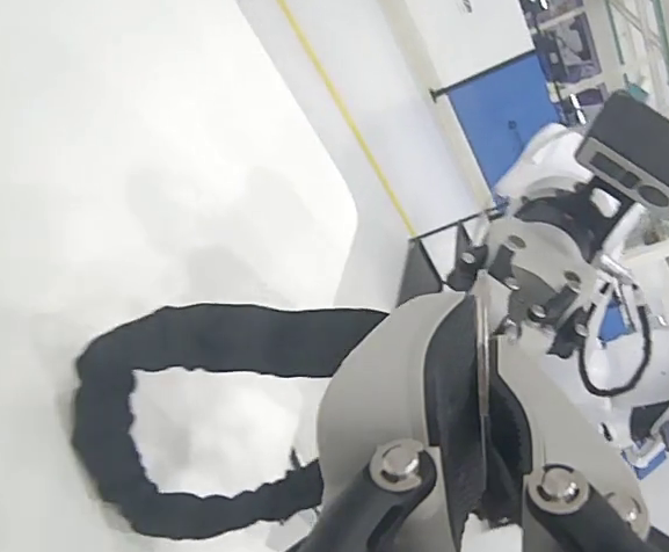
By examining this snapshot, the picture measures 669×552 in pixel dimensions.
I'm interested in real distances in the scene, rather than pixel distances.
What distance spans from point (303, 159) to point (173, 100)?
8.29 inches

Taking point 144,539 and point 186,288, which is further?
point 186,288

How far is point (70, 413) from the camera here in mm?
343

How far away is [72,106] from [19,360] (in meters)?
0.190

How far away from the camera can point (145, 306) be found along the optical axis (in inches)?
16.59

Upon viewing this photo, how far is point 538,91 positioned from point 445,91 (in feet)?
2.371

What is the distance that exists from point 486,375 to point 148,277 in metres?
0.361

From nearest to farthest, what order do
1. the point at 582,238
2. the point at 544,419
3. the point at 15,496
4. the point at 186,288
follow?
the point at 544,419, the point at 15,496, the point at 582,238, the point at 186,288

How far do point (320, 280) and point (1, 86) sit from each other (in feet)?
1.111

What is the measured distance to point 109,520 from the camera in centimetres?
33.4

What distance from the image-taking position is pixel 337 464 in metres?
0.102

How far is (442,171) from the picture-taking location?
4.304 meters

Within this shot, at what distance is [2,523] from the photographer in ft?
0.950

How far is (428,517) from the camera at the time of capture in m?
0.085

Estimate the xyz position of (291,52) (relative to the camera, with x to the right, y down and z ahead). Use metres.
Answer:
(-0.183, -1.001, 2.722)

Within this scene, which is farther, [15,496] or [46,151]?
[46,151]

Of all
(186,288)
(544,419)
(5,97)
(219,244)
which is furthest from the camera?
(219,244)

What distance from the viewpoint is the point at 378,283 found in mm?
2732

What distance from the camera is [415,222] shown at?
348.5 centimetres

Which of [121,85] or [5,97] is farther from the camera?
[121,85]

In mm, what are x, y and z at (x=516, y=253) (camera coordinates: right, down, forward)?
(102, -14, 307)

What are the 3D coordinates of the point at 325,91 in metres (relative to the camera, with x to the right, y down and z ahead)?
(-0.038, -0.905, 2.917)

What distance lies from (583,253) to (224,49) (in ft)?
1.533
